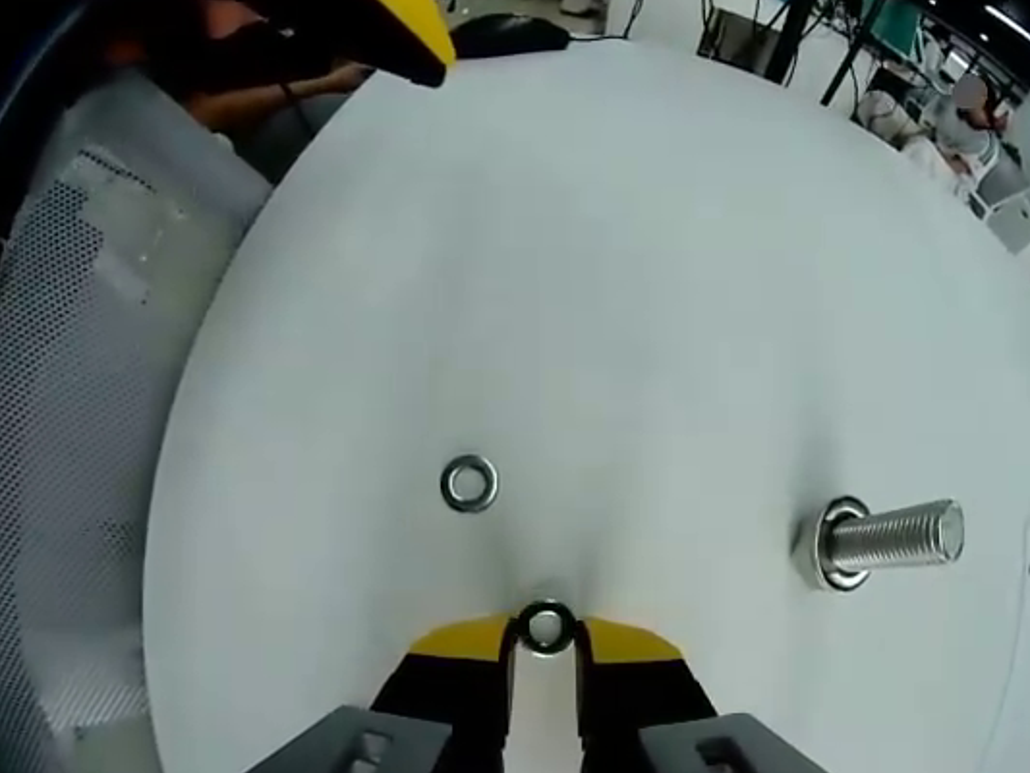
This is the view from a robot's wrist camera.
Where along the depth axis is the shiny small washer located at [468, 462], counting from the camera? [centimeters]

13.3 centimeters.

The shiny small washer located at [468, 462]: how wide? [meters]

0.018 meters.

